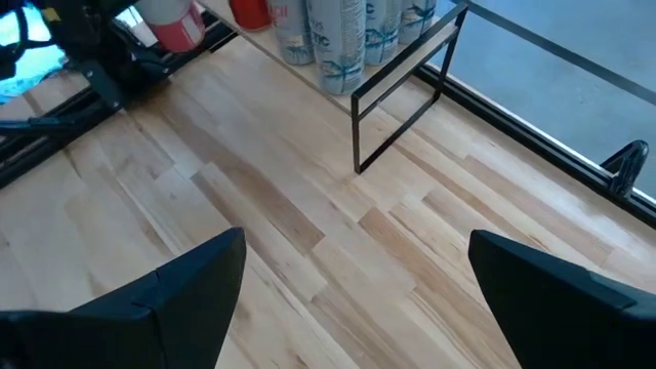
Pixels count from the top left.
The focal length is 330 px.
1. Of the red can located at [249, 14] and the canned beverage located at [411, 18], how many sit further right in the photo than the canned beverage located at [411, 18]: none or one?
None.
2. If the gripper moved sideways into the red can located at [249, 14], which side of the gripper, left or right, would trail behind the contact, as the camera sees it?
Right.
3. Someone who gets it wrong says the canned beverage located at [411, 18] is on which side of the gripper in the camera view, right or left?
Left.
